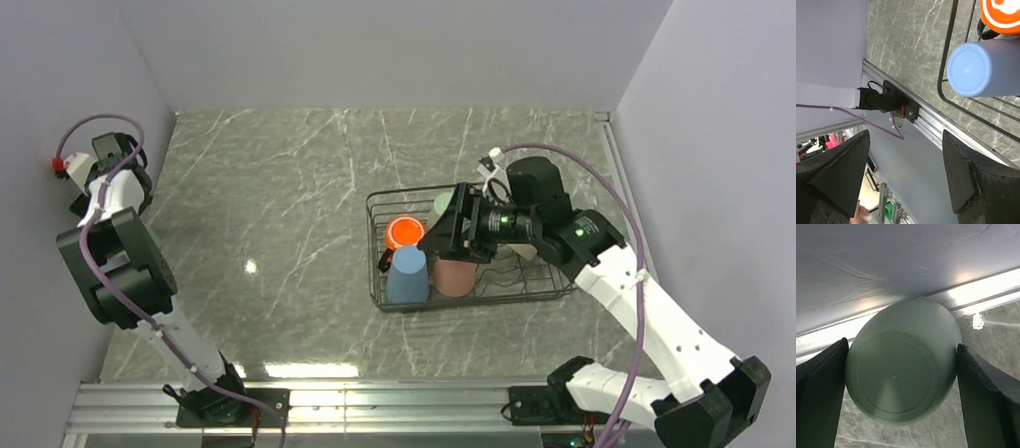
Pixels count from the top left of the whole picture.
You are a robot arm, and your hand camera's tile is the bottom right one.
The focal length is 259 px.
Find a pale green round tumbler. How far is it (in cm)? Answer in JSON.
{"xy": [903, 351], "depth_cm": 12.3}
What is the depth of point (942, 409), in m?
0.23
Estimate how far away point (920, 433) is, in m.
0.24
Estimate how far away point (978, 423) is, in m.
0.10
